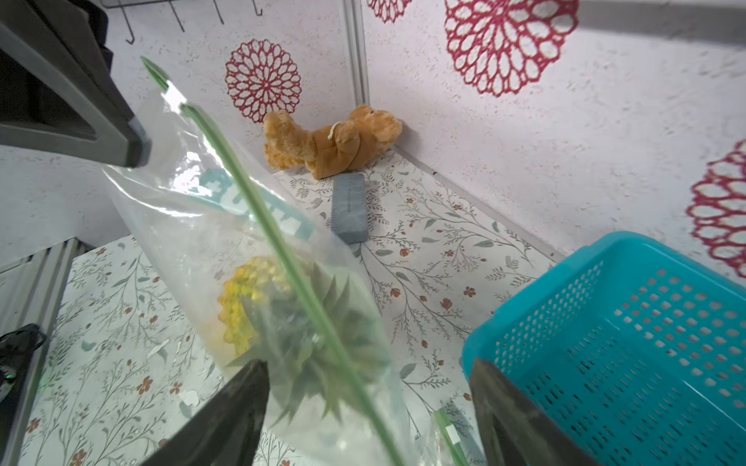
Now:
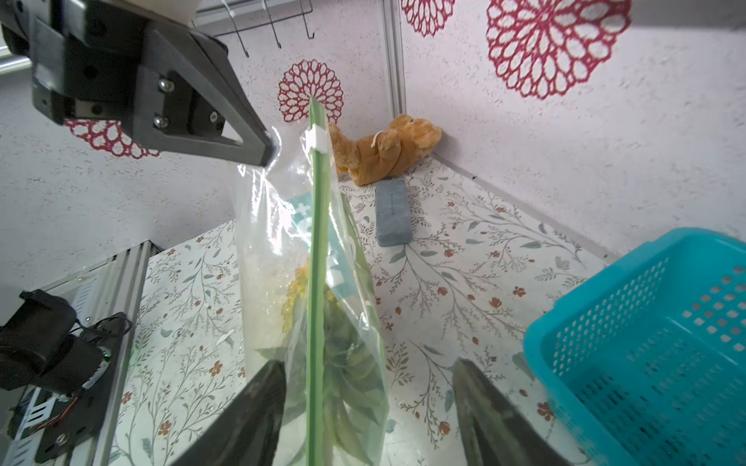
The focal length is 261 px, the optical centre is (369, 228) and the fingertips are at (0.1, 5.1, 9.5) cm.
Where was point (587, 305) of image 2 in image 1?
[533, 306]
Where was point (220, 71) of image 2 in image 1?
[64, 40]
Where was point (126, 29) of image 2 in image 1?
out of view
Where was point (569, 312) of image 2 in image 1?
[516, 313]
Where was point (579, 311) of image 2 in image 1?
[526, 311]
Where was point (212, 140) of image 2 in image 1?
[60, 131]
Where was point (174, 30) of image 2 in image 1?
out of view
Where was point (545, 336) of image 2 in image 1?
[493, 338]
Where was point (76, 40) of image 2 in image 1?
out of view
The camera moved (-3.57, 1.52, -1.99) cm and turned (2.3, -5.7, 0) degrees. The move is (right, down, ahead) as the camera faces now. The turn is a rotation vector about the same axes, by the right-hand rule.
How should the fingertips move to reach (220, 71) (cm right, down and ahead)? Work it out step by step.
In image 1: (64, 40)
Lens distortion: small
Corrected for the turn = (64, 40) rotated by (-2.3, 5.7, 0) degrees = (126, 73)
Parallax in x = 126 - 220 = -94 px
Pixels from centre = 126 - 369 = -243 px
Depth = (focal length * move right - pixels from centre * move ahead) / parallax = (261 * (-3.57) - (-243) * (-1.99)) / (-94) = (-931.77 - 483.57) / (-94) = -1415.34 / (-94) = 15.1 cm
Right of the camera ≈ -8.7 cm
Down from the camera ≈ -8.5 cm
From the fingertips = (right, down, depth) - fingertips = (-8.7, -8.5, 15.1) - (0.1, 5.1, 9.5) = (-8.8, -13.6, 5.6) cm
Is that point where the fingertips would close? no
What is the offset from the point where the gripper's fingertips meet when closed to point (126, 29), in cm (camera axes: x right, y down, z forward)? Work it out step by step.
In image 1: out of view, so can't triangulate
Estimated depth ≈ 12.6 cm
Right of the camera ≈ -11.8 cm
Down from the camera ≈ -9.0 cm
From the fingertips = (right, down, depth) - fingertips = (-11.8, -9.0, 12.6) - (0.1, 5.1, 9.5) = (-11.9, -14.1, 3.1) cm
Is that point where the fingertips would close? no
